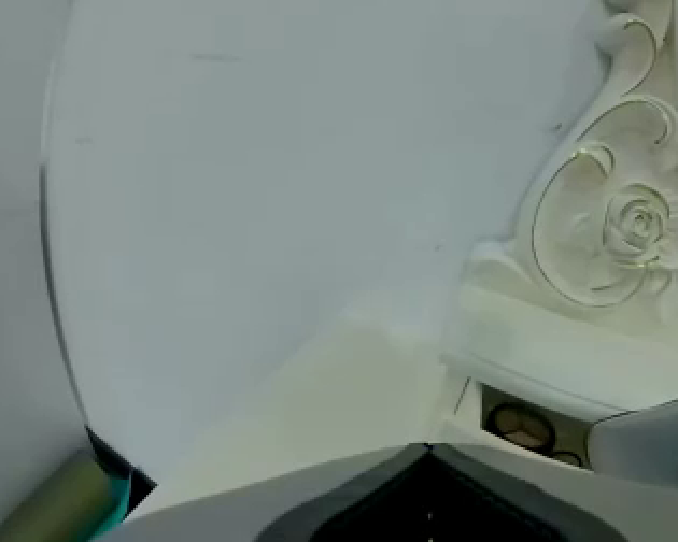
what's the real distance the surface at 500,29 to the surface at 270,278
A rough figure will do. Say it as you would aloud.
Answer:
thirty-five centimetres
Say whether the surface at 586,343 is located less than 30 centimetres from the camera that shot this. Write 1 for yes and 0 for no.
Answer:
1
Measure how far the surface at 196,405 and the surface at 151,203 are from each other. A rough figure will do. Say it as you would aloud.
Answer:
thirty-two centimetres
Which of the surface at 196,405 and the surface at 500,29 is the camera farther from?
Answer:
the surface at 196,405
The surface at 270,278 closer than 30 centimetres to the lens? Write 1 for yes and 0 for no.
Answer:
0
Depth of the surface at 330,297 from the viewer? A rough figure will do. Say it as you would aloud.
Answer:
thirty-six centimetres
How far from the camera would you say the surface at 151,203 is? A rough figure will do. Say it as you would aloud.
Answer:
forty-five centimetres
